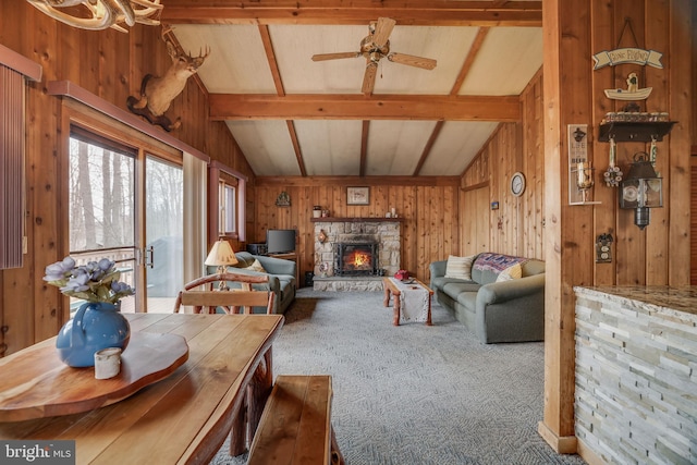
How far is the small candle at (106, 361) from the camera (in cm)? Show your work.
Endpoints: (107, 348), (107, 379)
Real span: about 9.1 cm
Apparent span = 379 - 348 = 31 px
Focal length: about 300 px
Distance = focal length * real span / apparent span = 300 * 9.1 / 31 = 88.1 cm
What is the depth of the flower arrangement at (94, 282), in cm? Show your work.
Endpoints: (43, 280), (129, 285)
Real span: about 27.7 cm
Apparent span = sqrt((129 - 43)^2 + (285 - 280)^2) = 86 px
Distance = focal length * real span / apparent span = 300 * 27.7 / 86 = 96.6 cm
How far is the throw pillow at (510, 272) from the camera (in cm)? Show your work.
Endpoints: (496, 278), (522, 273)
Real span: about 31.5 cm
Apparent span = sqrt((522 - 496)^2 + (278 - 273)^2) = 26 px
Distance = focal length * real span / apparent span = 300 * 31.5 / 26 = 363.5 cm
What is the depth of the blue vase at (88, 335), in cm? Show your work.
Endpoints: (57, 335), (130, 335)
Real span: about 22.8 cm
Apparent span = 130 - 57 = 73 px
Distance = focal length * real span / apparent span = 300 * 22.8 / 73 = 93.7 cm
